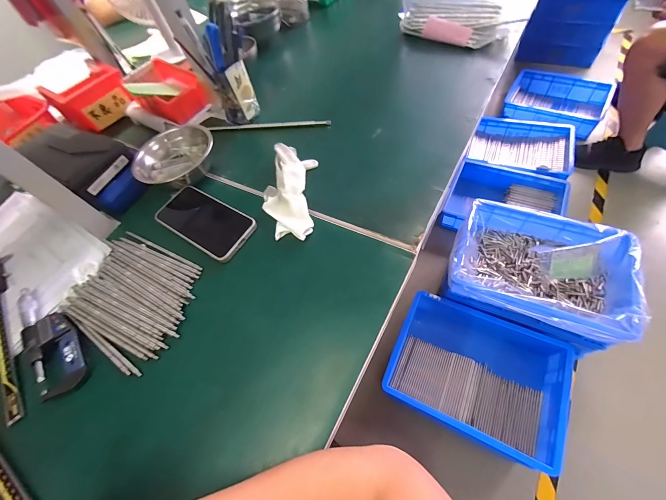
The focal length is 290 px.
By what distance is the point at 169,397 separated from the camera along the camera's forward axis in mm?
315

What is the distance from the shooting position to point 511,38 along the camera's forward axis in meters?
0.536

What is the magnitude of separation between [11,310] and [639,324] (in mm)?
1108

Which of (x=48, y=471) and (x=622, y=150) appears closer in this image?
(x=48, y=471)

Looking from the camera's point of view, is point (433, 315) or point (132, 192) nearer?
point (132, 192)

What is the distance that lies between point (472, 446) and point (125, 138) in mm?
1182

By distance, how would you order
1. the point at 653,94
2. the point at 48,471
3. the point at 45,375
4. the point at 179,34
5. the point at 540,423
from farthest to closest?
1. the point at 653,94
2. the point at 540,423
3. the point at 179,34
4. the point at 45,375
5. the point at 48,471

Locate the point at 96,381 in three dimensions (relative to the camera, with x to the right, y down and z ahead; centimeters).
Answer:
(-27.0, 15.0, 32.8)

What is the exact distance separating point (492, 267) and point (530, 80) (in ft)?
3.545

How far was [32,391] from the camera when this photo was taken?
1.076 ft

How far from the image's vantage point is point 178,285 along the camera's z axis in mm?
375

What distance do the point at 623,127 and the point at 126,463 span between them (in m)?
1.564

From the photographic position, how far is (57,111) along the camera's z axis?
0.607 m

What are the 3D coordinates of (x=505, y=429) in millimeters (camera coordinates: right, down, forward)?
(439, 457, 731)

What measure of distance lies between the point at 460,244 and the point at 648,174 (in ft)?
3.344

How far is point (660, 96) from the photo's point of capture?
35.51 inches

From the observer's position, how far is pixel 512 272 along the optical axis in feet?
2.705

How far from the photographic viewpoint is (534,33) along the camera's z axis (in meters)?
1.361

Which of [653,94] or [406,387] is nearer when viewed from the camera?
[406,387]

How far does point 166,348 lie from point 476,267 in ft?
2.646

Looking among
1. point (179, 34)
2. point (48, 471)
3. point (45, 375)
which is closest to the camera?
point (48, 471)

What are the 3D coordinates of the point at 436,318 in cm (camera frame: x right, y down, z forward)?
(31.7, 20.9, 88.3)

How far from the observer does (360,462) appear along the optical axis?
22.4 centimetres
